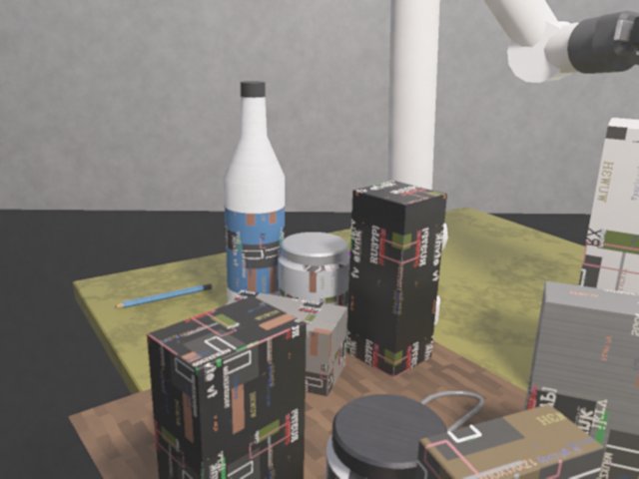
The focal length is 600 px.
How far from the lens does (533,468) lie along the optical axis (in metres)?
0.279

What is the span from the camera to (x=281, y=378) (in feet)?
1.377

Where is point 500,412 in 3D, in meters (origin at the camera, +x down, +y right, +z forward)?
(0.175, 0.183, 0.604)

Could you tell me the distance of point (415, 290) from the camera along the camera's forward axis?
2.108 feet

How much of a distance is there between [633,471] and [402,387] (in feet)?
0.770

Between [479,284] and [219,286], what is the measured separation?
392 mm

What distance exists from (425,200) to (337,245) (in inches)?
5.89

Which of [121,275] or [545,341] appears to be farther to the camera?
[121,275]

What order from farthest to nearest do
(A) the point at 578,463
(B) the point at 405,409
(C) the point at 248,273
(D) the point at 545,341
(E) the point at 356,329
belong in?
(C) the point at 248,273 → (E) the point at 356,329 → (D) the point at 545,341 → (B) the point at 405,409 → (A) the point at 578,463

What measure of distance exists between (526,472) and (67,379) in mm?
2042

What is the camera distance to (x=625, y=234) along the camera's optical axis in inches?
20.45

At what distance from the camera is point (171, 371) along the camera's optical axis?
389 millimetres

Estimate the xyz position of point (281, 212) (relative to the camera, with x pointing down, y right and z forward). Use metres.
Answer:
(-0.034, -0.048, 0.746)

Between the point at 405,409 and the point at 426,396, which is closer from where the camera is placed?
the point at 405,409

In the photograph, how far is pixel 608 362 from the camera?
449 millimetres

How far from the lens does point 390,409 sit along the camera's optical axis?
1.275ft

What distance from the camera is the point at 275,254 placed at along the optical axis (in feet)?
2.475
